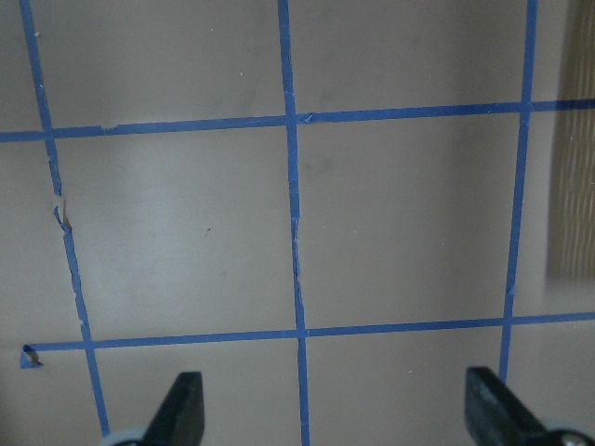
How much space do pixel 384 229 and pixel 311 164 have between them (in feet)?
0.340

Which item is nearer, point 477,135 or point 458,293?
point 477,135

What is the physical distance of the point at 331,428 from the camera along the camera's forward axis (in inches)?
20.78

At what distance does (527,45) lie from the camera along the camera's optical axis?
41.3 cm

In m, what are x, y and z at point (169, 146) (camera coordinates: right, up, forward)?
(-0.129, 0.078, 0.431)

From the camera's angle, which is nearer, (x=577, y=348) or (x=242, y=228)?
(x=242, y=228)

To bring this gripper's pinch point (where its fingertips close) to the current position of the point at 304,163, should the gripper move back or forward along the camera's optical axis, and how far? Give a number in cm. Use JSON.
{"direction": "forward", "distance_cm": 27.8}

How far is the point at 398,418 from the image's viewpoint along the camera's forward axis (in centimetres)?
52.6

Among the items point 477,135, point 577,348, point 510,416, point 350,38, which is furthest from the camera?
point 577,348

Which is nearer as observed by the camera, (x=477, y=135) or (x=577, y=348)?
(x=477, y=135)

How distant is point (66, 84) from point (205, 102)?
13.4cm

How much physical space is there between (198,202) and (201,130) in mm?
73

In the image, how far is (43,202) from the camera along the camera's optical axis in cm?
44.2

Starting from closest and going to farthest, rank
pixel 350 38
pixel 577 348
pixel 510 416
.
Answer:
pixel 510 416 → pixel 350 38 → pixel 577 348

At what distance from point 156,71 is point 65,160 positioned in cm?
13.0

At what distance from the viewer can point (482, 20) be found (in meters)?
0.406

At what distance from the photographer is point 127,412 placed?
0.511m

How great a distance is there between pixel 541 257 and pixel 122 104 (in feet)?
1.531

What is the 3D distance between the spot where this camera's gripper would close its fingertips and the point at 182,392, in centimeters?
5.7

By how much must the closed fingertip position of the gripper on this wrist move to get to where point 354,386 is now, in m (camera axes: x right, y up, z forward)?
(0.054, -0.135, 0.351)

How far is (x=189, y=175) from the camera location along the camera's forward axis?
1.440ft

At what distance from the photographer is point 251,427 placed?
1.719 ft

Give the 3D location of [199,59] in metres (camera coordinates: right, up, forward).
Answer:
(-0.094, 0.157, 0.409)

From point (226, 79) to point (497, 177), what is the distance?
29.3 cm

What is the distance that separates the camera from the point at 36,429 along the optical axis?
1.686ft

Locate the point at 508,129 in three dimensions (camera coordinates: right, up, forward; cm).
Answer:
(21.1, 9.6, 43.4)

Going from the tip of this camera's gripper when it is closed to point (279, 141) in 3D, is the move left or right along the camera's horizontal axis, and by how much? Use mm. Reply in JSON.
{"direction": "left", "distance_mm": 32}
